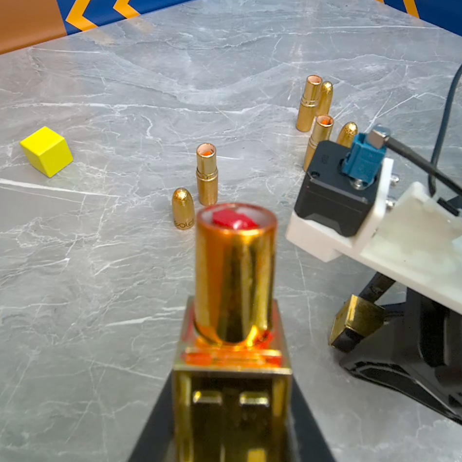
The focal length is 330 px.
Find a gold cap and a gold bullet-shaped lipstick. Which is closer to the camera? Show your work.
Gold cap: pixel (184, 212), depth ~ 27.7 cm
Gold bullet-shaped lipstick: pixel (311, 92), depth ~ 34.7 cm
Comparison: 27.7 < 34.7
Answer: gold cap
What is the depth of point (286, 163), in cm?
34.6
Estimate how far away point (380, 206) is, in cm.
14.1
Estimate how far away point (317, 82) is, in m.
0.342
